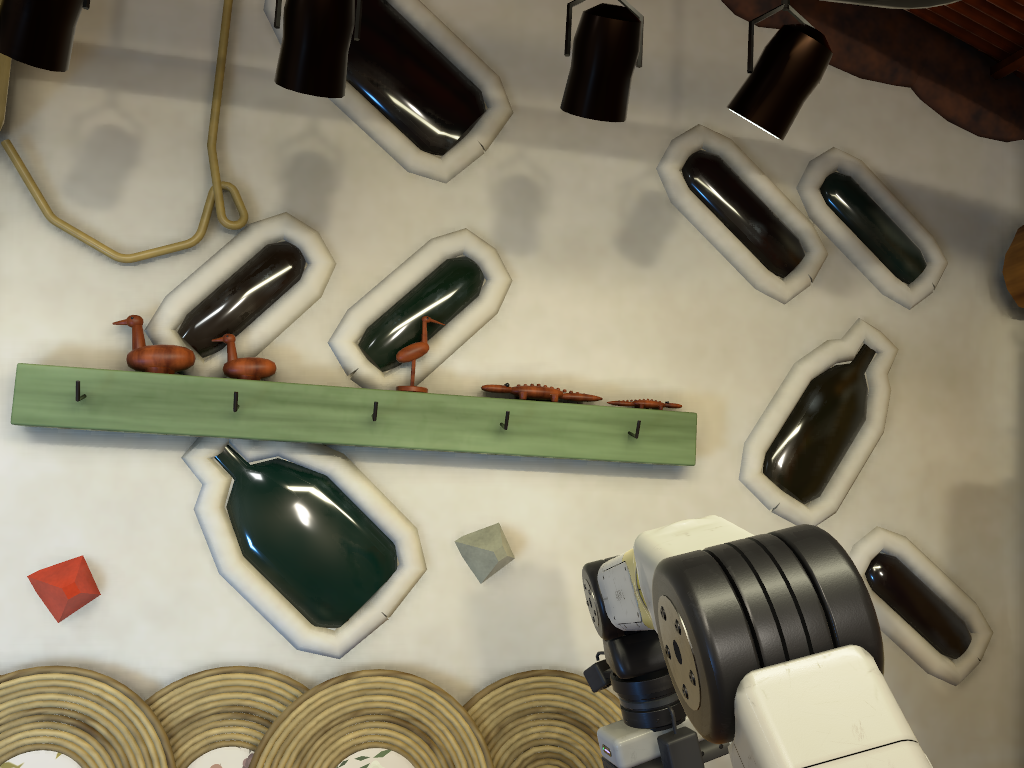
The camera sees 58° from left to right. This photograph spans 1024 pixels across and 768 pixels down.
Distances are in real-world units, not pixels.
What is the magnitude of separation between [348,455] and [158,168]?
1.489 feet

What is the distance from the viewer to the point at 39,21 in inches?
31.42

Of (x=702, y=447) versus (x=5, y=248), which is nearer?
(x=5, y=248)

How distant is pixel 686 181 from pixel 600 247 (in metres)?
0.171

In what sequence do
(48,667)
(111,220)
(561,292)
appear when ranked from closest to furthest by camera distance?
(48,667)
(111,220)
(561,292)

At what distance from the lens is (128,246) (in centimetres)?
119.2

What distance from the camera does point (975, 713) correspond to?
1.391 m

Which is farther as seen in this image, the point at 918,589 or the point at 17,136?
the point at 918,589

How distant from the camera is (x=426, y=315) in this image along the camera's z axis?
124.9 cm

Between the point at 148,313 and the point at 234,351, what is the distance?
0.126 metres

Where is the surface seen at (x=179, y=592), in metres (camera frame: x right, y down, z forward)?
(-0.423, 0.266, 1.167)

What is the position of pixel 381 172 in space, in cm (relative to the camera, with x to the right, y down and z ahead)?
(-18.1, -29.4, 127.2)

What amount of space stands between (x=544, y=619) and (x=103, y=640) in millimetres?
567

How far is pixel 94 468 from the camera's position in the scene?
1159mm

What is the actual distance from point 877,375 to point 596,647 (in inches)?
23.33

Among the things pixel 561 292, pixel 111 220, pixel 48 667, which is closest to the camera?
pixel 48 667

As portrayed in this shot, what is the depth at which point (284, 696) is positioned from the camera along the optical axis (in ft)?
3.825

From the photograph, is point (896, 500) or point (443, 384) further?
point (896, 500)

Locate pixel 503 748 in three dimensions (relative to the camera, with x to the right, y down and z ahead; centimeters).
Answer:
(-1.1, 47.7, 120.0)

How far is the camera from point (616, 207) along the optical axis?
1.341 m

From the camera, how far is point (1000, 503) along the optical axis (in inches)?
56.43

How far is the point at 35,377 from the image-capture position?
3.633 ft

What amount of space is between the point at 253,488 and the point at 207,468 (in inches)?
2.48
